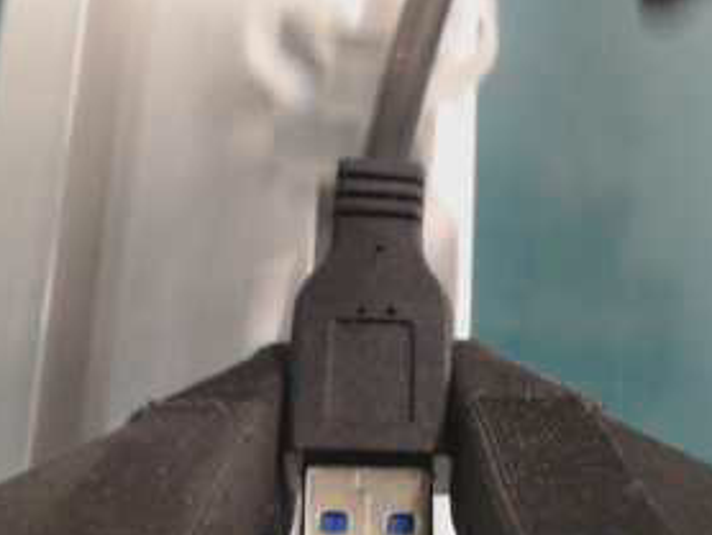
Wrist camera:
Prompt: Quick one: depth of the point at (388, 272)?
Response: 0.156 metres.

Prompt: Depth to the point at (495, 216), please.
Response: 0.221 metres.

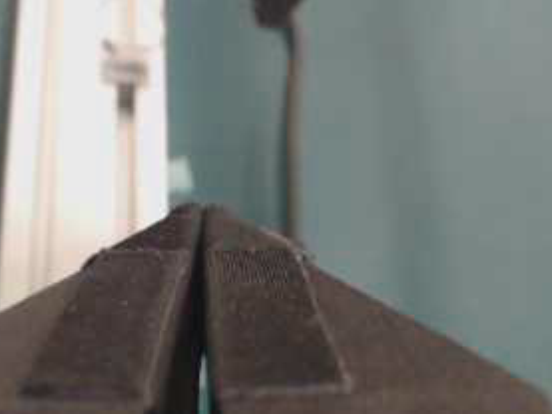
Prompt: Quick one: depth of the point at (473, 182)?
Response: 0.501 metres.

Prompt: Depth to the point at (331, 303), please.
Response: 0.114 metres.

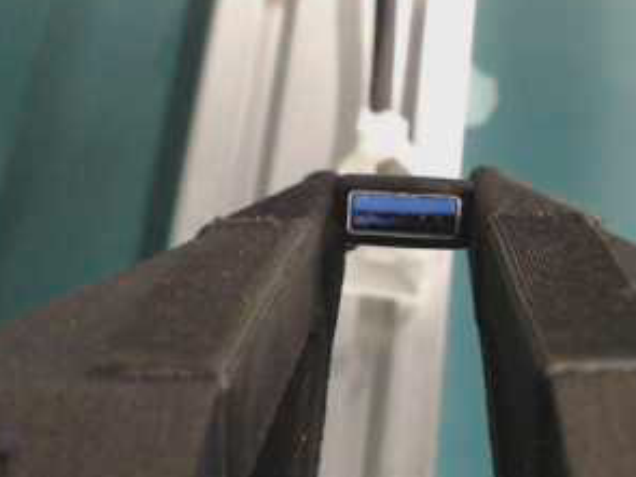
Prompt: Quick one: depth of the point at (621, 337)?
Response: 0.092 metres.

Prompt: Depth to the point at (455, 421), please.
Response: 0.301 metres.

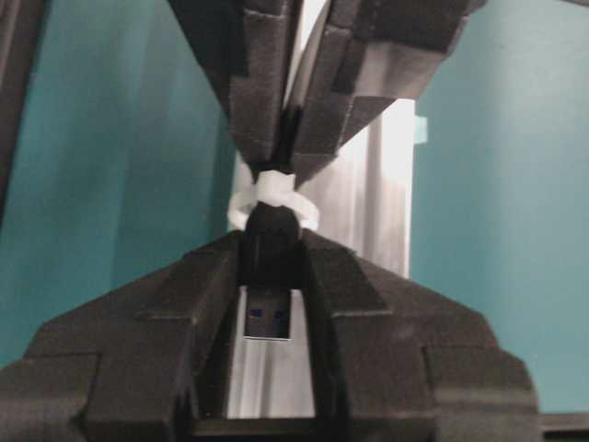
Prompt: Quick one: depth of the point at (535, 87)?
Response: 0.234 metres.

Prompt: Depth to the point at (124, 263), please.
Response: 0.216 metres.

